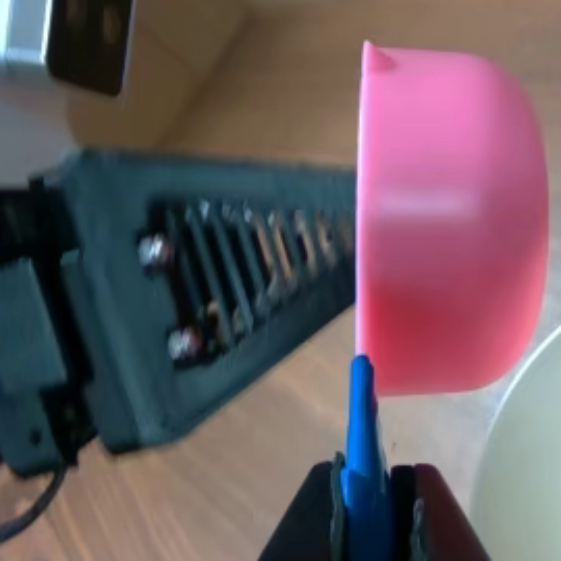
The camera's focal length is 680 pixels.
**How much length does the pink scoop at x=453, y=169 have?
(1) 3.5 cm (2) 2.0 cm (3) 6.1 cm (4) 1.1 cm**
(3) 6.1 cm

**At what distance from the camera does the pink scoop at x=453, y=169 appear?
(1) 22.9 cm (2) 10.9 cm**
(2) 10.9 cm

